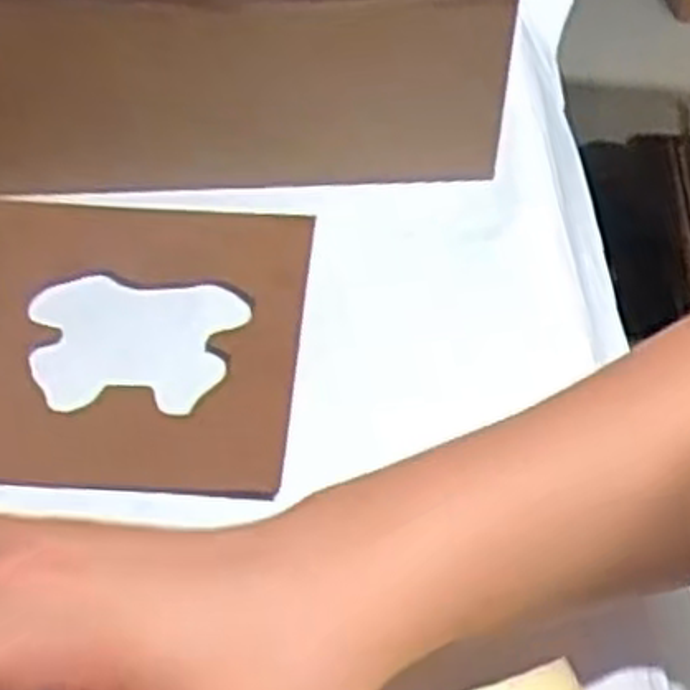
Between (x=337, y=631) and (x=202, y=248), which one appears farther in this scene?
(x=202, y=248)

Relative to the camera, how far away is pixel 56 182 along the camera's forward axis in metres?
0.547

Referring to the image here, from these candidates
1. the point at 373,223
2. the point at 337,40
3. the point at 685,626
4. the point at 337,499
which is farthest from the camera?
the point at 373,223

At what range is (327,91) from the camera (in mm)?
529

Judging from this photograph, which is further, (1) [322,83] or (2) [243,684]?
(1) [322,83]

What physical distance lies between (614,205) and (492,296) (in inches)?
23.89

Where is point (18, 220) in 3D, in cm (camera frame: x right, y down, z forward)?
(-14.6, -5.6, 52.9)

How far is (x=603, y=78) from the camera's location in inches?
83.49

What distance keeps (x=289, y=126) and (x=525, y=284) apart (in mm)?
328

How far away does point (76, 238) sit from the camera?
0.524 m

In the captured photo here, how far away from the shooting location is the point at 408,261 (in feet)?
2.644

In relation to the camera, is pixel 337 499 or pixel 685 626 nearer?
pixel 337 499

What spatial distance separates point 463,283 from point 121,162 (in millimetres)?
335

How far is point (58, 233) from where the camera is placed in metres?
0.525

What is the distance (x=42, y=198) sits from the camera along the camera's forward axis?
54.0cm

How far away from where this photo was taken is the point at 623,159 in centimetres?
138.2

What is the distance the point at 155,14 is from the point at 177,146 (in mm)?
72

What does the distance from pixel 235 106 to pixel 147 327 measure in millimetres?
116

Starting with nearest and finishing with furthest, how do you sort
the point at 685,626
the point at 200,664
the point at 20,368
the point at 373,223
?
the point at 200,664, the point at 685,626, the point at 20,368, the point at 373,223

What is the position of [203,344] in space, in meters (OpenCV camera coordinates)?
(-0.057, 0.000, 0.473)

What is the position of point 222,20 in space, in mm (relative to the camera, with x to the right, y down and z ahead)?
(-52, -138, 497)

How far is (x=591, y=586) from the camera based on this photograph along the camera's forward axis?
12.42 inches
